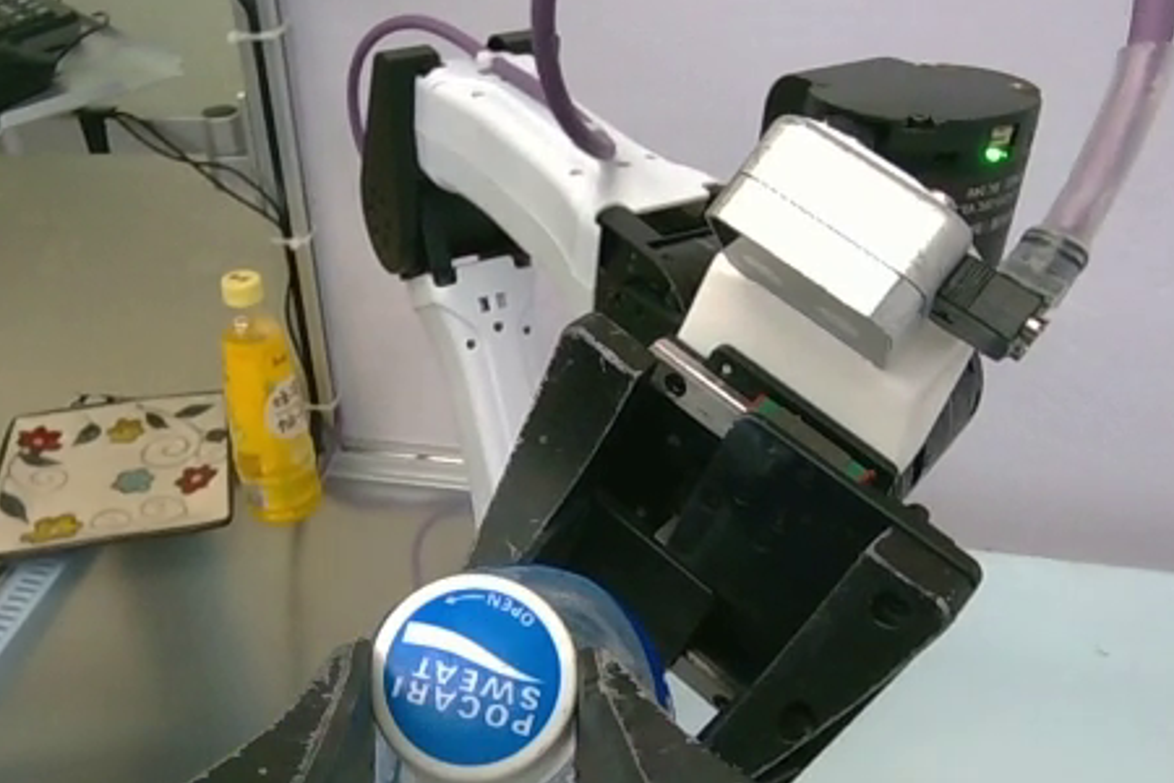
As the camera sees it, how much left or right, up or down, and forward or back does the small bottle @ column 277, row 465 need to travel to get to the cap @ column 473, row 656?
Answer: right by 173mm; down by 80mm; back by 708mm
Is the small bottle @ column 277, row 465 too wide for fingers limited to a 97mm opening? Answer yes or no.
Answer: no
